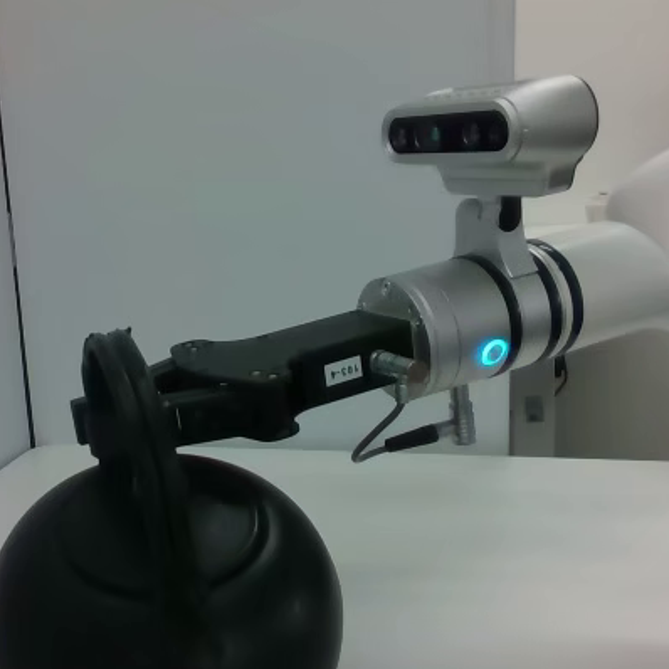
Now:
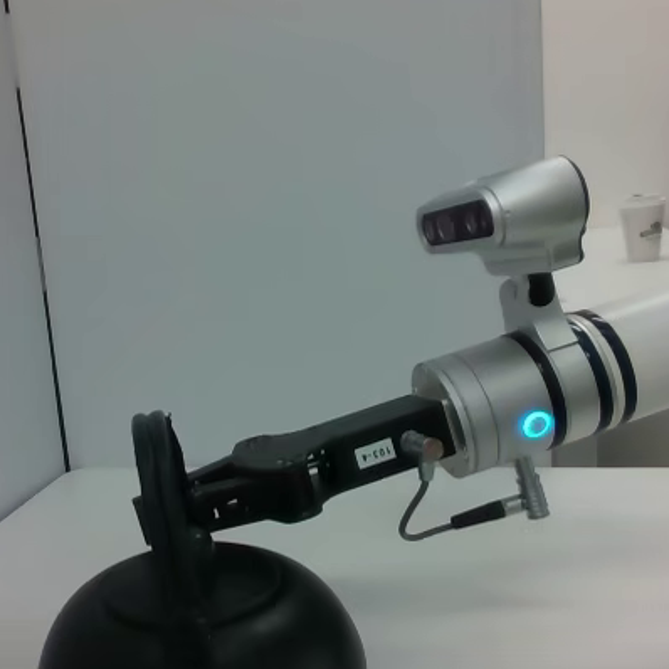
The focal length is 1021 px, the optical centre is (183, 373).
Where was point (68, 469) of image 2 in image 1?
[33, 446]
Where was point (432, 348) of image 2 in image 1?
hidden
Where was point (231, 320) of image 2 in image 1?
[201, 306]
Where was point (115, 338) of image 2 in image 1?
[85, 320]
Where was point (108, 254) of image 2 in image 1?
[81, 236]
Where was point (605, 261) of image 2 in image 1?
hidden
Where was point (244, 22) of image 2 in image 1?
[224, 9]
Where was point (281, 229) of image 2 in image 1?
[254, 217]
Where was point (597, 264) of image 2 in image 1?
hidden
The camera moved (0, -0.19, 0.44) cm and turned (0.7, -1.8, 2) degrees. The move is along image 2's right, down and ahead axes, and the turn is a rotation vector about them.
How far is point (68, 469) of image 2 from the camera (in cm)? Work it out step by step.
Same point in image 1: (33, 446)
Lens distortion: small
Without the rotation = (33, 446) rotated by (-0.7, 1.8, -2) degrees = (68, 463)
Parallax in y = 463 - 469 = -6 px, too small to triangulate
Depth by eye ~ 91.1 cm
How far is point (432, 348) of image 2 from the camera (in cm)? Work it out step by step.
Same point in image 1: hidden, so can't triangulate
Depth by eye ~ 78.8 cm
